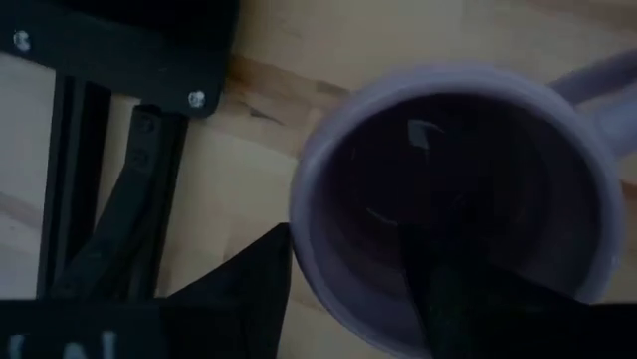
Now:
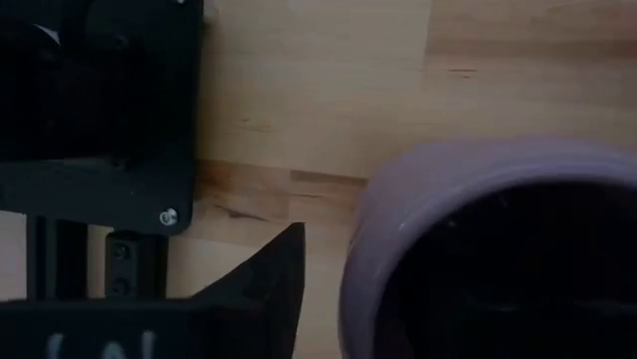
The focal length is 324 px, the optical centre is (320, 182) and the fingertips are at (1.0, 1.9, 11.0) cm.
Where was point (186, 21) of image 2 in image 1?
out of view
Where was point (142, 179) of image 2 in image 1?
[177, 57]
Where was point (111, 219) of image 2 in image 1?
[140, 90]
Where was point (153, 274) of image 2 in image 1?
[170, 153]
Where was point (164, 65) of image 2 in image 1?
out of view
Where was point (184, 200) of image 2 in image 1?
[214, 86]
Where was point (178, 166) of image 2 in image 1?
[214, 51]
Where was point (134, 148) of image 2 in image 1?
[174, 24]
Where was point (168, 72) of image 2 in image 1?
out of view
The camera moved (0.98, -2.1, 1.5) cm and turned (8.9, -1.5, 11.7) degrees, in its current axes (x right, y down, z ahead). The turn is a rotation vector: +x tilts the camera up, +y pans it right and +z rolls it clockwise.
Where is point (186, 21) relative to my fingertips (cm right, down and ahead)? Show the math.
Match in image 1: out of view, so can't triangulate
Depth by eye ≈ 14.8 cm
Right of the camera = (x − centre x) × depth / focal length = (186 − 320) × 14.8 / 324 = -6.1 cm
Down from the camera = (y − centre y) × depth / focal length = (21 − 182) × 14.8 / 324 = -7.4 cm
From the fingertips = (right, down, depth) − fingertips = (-6.1, -7.4, 14.8) − (1.0, 1.9, 11.0) = (-7.1, -9.3, 3.8) cm
Between the fingers? no
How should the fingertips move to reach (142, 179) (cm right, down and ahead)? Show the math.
Match in image 1: (177, 57)
Lens distortion: small
Without the rotation = (177, 57) rotated by (-8.9, 1.5, -11.7) degrees = (176, 141)
Disparity in y = 141 − 179 = -38 px
Pixels from centre = 141 − 182 = -41 px
Depth = (focal length × move down − pixels from centre × move ahead) / disparity = (324 × (-2.1) − (-41) × 1.5) / (-38) = (-680.4 − (-61.5)) / (-38) = -618.9 / (-38) = 16.3 cm
Right of the camera ≈ -9.1 cm
Down from the camera ≈ -0.1 cm
From the fingertips = (right, down, depth) − fingertips = (-9.1, -0.1, 16.3) − (1.0, 1.9, 11.0) = (-10.1, -2.0, 5.3) cm
Between the fingers? no
